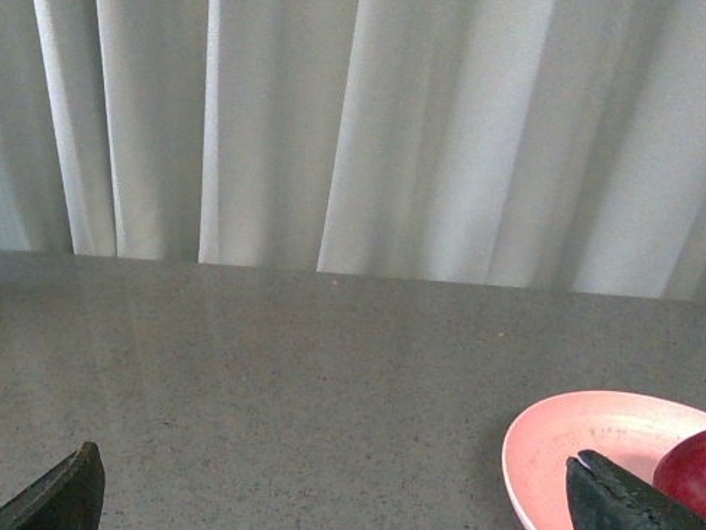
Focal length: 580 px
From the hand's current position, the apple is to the right.
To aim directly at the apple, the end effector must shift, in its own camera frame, down.
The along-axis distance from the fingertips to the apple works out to 18.8 cm.
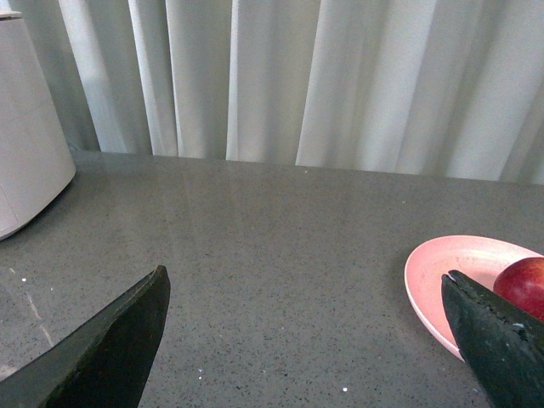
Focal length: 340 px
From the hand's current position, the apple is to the right.
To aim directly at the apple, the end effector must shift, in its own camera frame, down.
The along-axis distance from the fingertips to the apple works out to 18.6 cm.
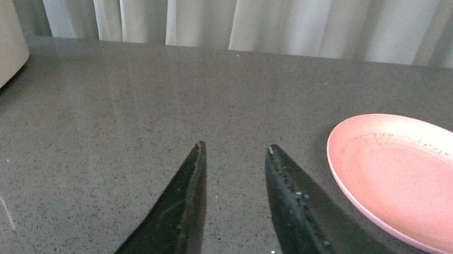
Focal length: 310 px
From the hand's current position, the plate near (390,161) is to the right.
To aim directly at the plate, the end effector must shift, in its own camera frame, down.
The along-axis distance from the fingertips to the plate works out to 23.9 cm.
